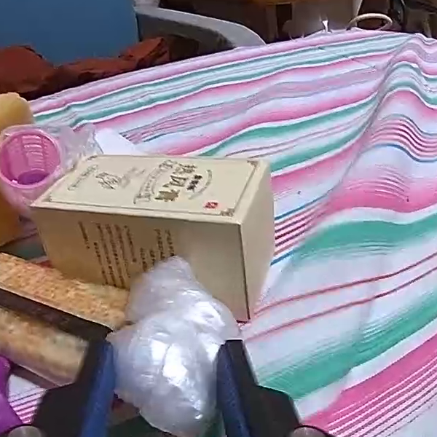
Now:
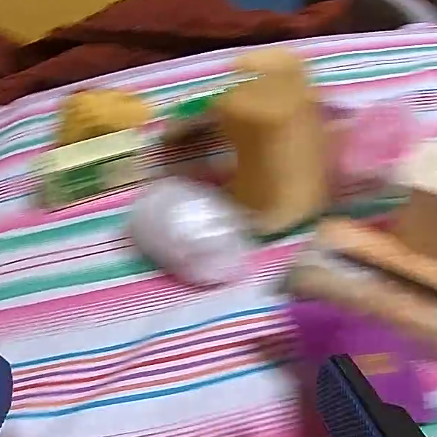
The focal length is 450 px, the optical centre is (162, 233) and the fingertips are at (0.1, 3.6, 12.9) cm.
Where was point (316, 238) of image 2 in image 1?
out of view
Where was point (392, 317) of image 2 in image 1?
[10, 350]
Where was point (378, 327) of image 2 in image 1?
out of view
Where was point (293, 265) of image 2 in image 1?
out of view
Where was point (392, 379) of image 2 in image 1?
out of view
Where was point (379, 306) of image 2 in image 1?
out of view
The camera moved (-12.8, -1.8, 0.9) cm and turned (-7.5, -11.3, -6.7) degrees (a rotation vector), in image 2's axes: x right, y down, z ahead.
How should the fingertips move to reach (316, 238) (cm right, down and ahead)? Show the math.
In image 1: out of view, so can't triangulate
Estimated depth ≈ 20.8 cm
Right of the camera ≈ 7.4 cm
Down from the camera ≈ 0.2 cm
From the fingertips = (right, down, depth) − fingertips = (7.4, 0.2, 20.8) − (0.1, 3.6, 12.9) = (7.3, -3.4, 7.9) cm
Between the fingers? no
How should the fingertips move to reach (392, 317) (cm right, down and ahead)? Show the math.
In image 1: (10, 350)
Lens distortion: too large to triangulate
Estimated depth ≈ 17.2 cm
Right of the camera ≈ 9.9 cm
Down from the camera ≈ 3.6 cm
From the fingertips = (right, down, depth) − fingertips = (9.9, 3.6, 17.2) − (0.1, 3.6, 12.9) = (9.8, 0.0, 4.3) cm
Between the fingers? no
